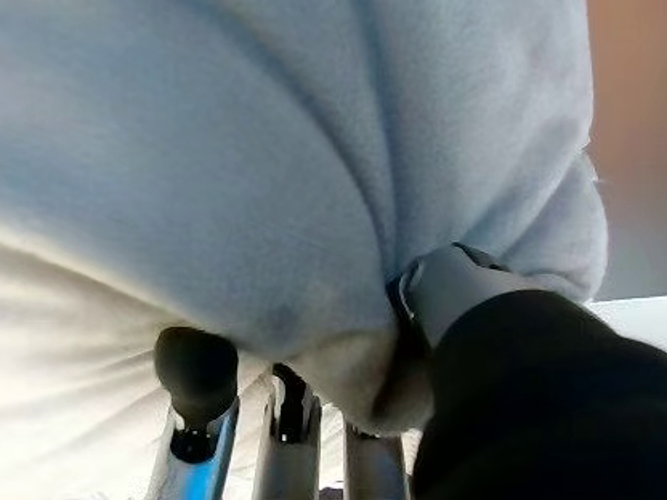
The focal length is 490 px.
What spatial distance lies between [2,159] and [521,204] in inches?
3.93

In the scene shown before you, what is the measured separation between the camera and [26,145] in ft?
0.252

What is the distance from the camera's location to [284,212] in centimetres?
8.8

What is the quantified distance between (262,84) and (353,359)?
5.2cm

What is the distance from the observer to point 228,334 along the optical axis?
0.090m

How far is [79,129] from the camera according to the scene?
0.078m

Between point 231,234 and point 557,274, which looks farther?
point 557,274

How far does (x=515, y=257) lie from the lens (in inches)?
4.58

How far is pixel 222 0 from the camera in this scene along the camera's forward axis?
0.082m

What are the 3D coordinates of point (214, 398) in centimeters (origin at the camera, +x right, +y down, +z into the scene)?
(-2.2, 2.7, 8.8)

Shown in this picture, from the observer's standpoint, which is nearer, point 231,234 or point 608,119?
point 231,234

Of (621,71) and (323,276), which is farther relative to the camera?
(621,71)

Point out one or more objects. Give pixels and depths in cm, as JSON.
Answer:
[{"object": "cushion", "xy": [140, 120], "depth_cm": 8.1}]

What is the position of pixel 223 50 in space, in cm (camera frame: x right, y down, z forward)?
(-1.8, -3.2, 8.4)

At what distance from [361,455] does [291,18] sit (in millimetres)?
84

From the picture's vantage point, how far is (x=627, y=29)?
3.077 ft

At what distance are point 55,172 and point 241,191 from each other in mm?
29

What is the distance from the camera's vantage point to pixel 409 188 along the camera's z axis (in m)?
0.099
